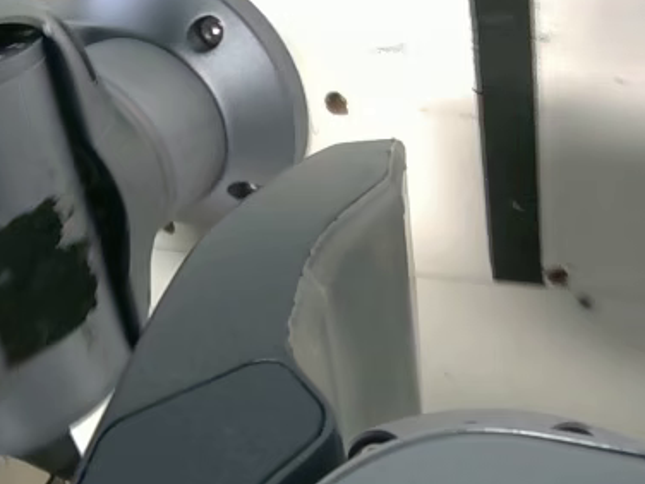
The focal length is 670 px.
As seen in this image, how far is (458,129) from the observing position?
0.747 ft

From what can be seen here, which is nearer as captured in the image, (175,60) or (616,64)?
(616,64)

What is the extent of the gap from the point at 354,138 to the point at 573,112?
0.080m

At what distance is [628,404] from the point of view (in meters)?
0.261

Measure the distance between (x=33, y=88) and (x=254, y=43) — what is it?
86 mm

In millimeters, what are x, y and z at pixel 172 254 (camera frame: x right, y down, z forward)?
(-69, 6, 322)

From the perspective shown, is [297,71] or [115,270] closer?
[115,270]

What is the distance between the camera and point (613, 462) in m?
0.056

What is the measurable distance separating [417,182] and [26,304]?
13.5cm

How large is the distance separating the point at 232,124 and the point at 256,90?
0.015m

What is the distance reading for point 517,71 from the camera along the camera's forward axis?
20.8cm

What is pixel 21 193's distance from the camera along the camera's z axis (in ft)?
0.549

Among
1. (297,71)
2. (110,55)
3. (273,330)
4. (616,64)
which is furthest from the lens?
(297,71)

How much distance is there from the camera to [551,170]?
0.727 feet

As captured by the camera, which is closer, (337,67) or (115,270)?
(115,270)

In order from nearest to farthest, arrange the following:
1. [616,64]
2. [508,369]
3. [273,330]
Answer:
1. [273,330]
2. [616,64]
3. [508,369]

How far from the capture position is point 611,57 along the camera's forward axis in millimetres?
193

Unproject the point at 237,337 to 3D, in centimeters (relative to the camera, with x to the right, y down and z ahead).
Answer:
(-1.0, 1.1, 8.1)

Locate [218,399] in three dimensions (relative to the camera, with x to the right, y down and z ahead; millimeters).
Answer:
(-11, 17, 74)

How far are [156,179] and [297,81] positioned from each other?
0.063m

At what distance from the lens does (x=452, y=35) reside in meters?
0.211

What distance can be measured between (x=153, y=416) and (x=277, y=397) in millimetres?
13

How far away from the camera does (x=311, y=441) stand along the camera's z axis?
6.7 cm
